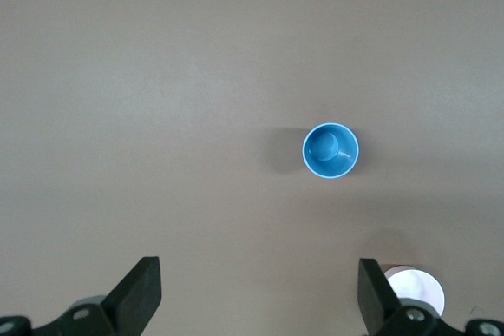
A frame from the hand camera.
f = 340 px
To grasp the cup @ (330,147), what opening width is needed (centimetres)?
9.6 centimetres
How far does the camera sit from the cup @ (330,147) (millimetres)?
602 millimetres
